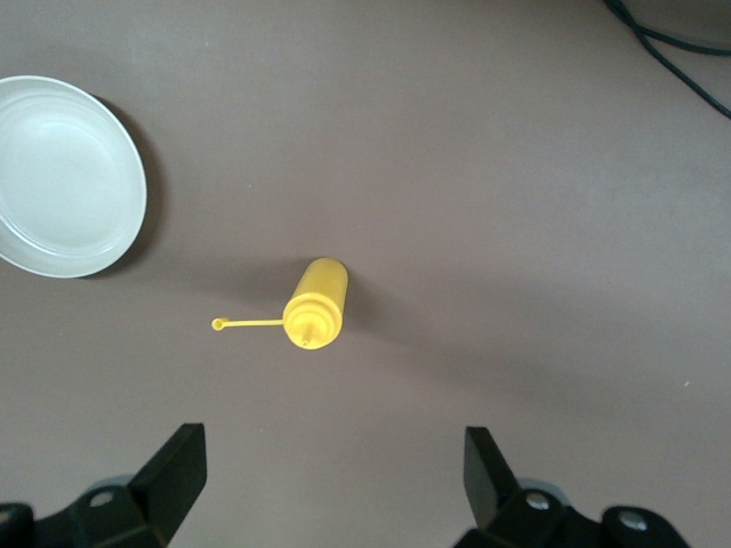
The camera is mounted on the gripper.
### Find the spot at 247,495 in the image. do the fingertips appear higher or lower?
Higher.

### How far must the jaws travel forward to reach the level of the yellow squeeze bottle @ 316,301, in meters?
0.192 meters forward.

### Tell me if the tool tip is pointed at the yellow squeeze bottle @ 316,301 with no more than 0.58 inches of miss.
no

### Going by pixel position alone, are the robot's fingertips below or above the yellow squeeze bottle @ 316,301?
Below.

